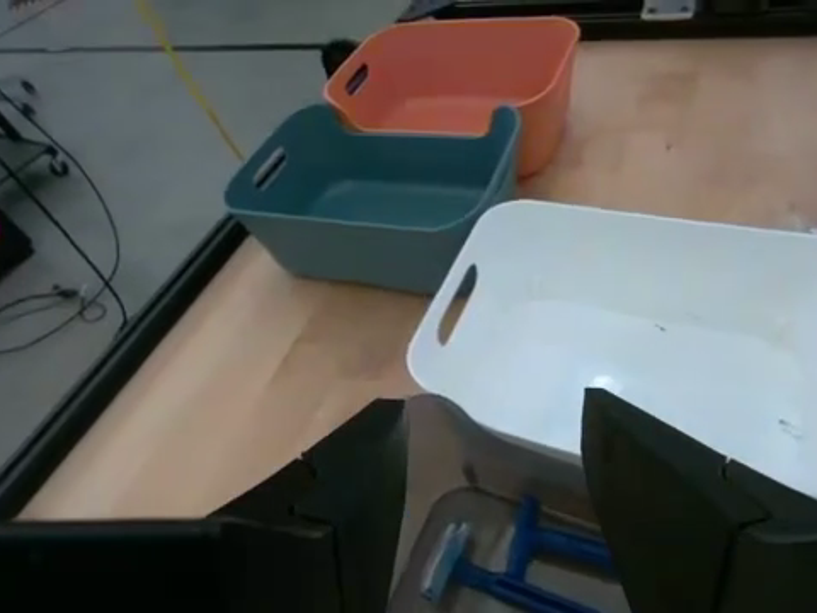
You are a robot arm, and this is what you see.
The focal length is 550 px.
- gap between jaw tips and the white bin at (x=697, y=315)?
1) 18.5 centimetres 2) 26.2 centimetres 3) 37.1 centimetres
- 2
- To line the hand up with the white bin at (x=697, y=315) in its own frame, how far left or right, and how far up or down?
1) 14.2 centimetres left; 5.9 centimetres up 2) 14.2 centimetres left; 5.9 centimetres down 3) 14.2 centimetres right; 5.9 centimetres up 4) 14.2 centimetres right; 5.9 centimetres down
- 4
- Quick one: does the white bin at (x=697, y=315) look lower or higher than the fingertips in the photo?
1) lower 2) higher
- 2
